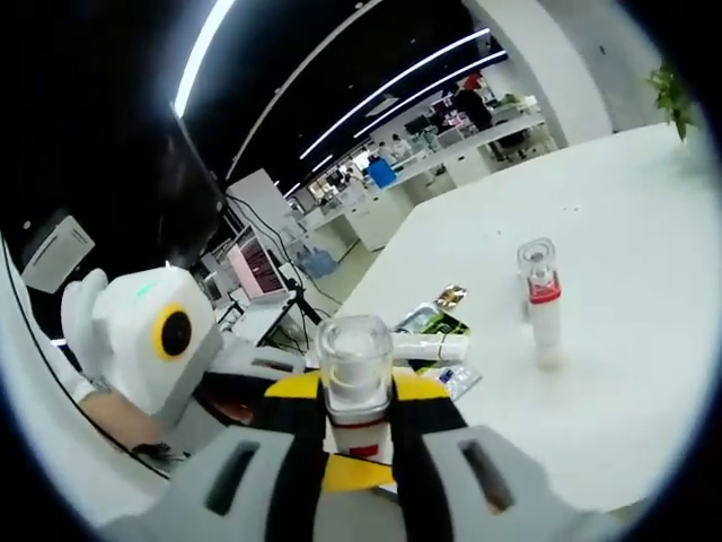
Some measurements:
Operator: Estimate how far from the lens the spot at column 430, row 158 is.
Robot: It's 2.906 meters away.
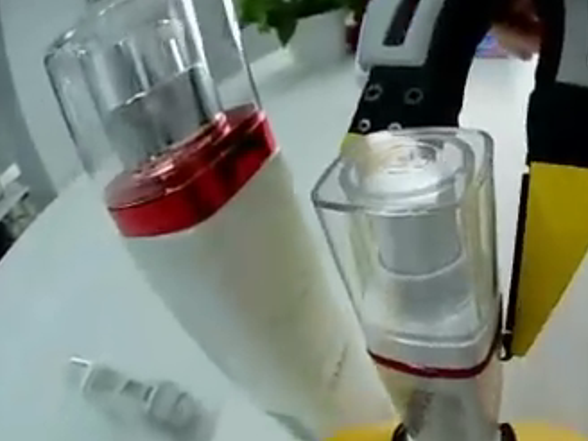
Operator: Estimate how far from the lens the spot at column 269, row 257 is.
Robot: It's 0.087 meters away.
